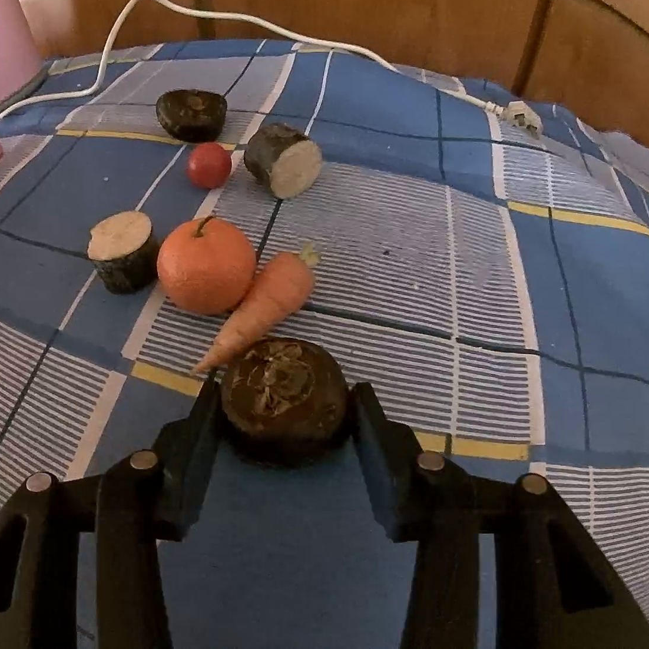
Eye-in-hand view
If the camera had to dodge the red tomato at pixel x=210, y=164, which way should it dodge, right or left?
Right
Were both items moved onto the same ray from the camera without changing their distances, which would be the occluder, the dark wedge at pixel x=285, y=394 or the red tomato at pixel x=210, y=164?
The dark wedge
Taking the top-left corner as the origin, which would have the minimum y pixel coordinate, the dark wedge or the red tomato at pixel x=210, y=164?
The red tomato
